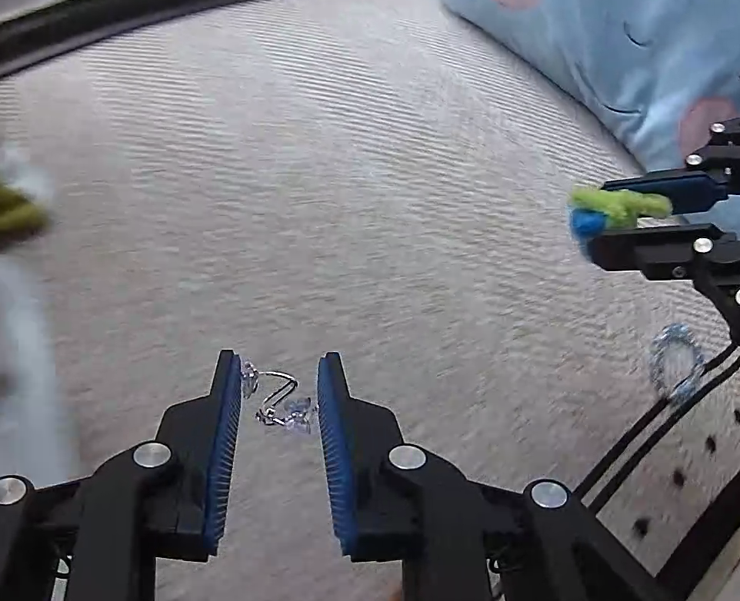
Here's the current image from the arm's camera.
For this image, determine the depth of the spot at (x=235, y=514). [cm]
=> 20.7 cm
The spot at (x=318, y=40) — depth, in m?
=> 0.402 m
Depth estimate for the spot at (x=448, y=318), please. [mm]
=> 282 mm
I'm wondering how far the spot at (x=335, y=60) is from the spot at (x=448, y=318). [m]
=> 0.261 m
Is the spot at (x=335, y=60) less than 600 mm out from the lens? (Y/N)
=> Y
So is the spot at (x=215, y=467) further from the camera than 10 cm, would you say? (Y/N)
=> N
